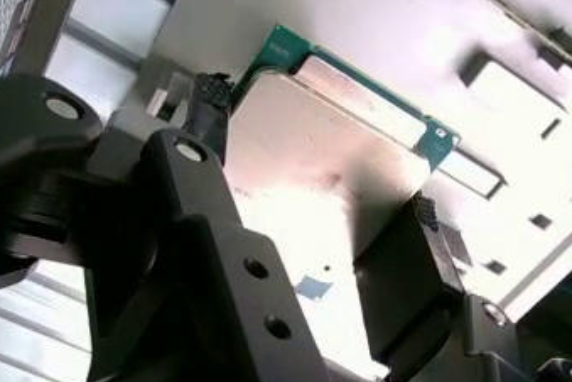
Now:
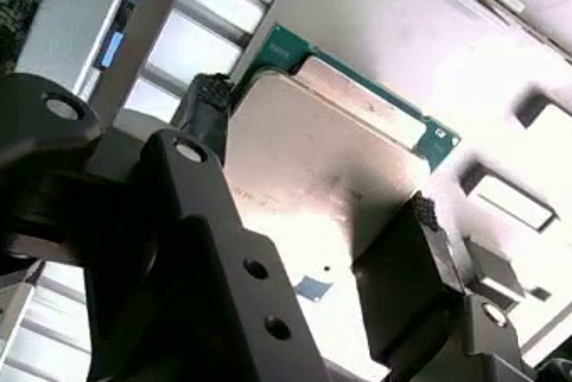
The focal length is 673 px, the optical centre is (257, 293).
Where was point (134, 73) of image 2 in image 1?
[57, 29]
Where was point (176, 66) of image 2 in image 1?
[104, 24]
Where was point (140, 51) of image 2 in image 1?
[62, 5]
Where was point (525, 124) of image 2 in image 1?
[467, 83]
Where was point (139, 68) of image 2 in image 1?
[62, 24]
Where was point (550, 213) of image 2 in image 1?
[499, 179]
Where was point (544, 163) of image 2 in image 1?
[490, 125]
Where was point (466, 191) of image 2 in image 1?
hidden
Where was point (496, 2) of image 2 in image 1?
out of view
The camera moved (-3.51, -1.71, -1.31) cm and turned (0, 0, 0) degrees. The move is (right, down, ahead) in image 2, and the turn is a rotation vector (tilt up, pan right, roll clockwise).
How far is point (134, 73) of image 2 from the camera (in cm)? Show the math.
In image 1: (57, 29)
Lens distortion: small
Without the rotation = (57, 29) rotated by (0, 0, 0) degrees = (57, 29)
Disparity in x = 57 − 134 = -77 px
Pixels from centre = 57 − 257 = -200 px
Depth = (focal length × move right − pixels from centre × move ahead) ÷ disparity = (673 × (-3.51) − (-200) × (-1.31)) ÷ (-77) = (-2362.23 − 262) ÷ (-77) = -2624.23 ÷ (-77) = 34.1 cm
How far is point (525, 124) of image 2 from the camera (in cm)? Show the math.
In image 1: (467, 83)
Lens distortion: small
Without the rotation = (467, 83) rotated by (0, 0, 0) degrees = (467, 83)
Disparity in x = 467 − 525 = -58 px
Pixels from centre = 467 − 257 = 210 px
Depth = (focal length × move right − pixels from centre × move ahead) ÷ disparity = (673 × (-3.51) − 210 × (-1.31)) ÷ (-58) = (-2362.23 − (-275.1)) ÷ (-58) = -2087.13 ÷ (-58) = 36.0 cm
